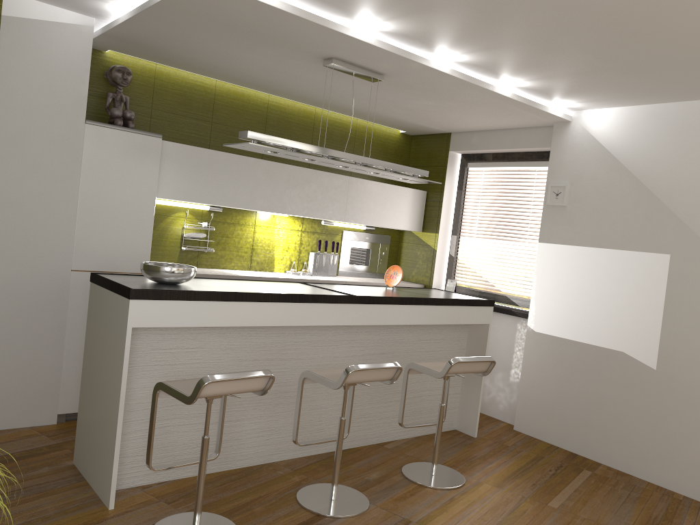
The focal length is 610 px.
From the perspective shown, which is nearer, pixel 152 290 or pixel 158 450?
pixel 152 290

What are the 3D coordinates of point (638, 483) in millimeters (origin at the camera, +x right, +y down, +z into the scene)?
(2063, 1580, 4331)

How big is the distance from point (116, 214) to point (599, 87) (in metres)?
3.50

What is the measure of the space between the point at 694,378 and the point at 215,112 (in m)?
4.19

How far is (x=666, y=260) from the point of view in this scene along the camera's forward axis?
4385 millimetres

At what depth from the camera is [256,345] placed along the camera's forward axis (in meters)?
3.76

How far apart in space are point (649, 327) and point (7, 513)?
4.21 meters

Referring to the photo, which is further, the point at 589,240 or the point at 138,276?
the point at 589,240

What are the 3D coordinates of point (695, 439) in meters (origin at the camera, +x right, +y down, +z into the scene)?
(2.37, 1.21, 4.16)

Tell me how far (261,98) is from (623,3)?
3303 millimetres

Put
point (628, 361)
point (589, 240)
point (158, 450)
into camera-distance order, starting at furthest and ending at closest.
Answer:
point (589, 240), point (628, 361), point (158, 450)

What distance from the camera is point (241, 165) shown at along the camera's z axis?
4.98 m

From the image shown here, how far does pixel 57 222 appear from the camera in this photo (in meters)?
4.02

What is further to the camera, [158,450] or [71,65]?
[71,65]

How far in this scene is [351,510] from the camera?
336 cm

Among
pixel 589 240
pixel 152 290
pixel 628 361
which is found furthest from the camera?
pixel 589 240

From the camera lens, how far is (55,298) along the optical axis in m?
4.07

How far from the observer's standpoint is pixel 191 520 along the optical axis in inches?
120

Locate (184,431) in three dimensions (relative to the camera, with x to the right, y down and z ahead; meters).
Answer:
(-0.96, 0.98, 3.52)

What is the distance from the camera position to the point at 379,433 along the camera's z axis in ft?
14.9

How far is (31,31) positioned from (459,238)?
417cm

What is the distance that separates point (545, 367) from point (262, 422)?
8.27 ft

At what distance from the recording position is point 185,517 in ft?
10.1
